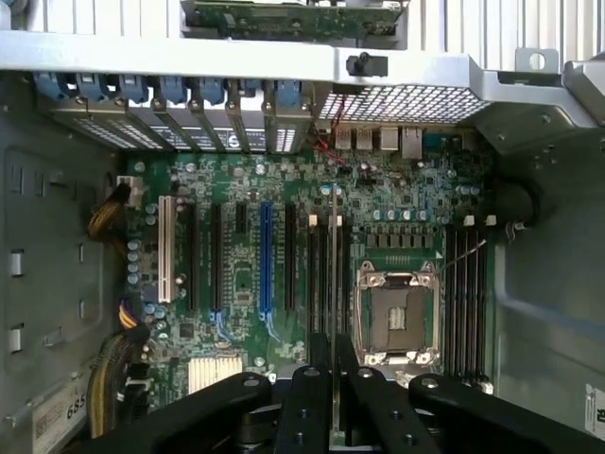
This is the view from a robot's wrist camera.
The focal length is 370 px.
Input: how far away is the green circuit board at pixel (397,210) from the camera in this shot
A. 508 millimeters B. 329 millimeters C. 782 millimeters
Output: B.
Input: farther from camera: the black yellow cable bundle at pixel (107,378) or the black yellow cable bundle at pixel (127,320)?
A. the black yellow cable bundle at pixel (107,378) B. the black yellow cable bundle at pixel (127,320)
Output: B.
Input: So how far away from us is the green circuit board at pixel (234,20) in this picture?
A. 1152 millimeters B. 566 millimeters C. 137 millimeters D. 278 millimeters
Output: D.
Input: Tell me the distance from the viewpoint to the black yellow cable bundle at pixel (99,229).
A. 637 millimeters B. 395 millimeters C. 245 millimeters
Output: C.
